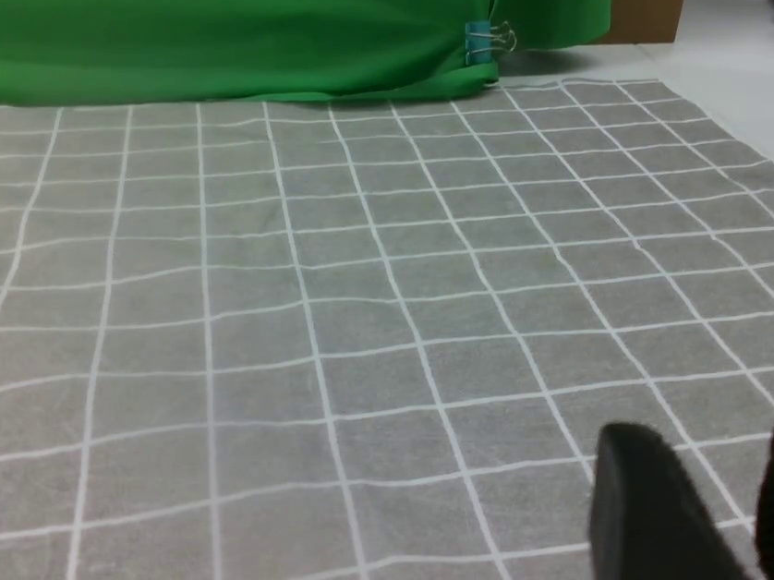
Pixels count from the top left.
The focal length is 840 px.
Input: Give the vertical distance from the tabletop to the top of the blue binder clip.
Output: 46 mm
